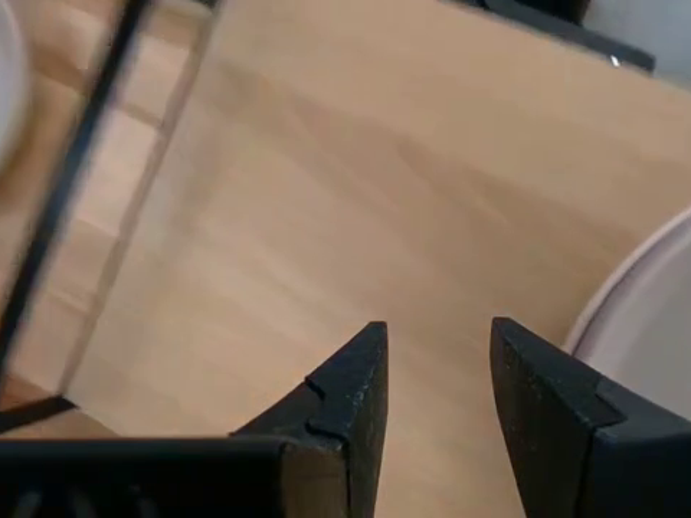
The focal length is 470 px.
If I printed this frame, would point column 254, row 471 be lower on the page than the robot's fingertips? Yes.
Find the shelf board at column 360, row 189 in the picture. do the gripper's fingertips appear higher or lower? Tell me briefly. In the picture, the gripper's fingertips appear lower than the shelf board at column 360, row 189.
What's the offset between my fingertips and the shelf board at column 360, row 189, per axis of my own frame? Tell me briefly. Approximately 0.02 m left, 0.02 m up and 0.07 m forward.
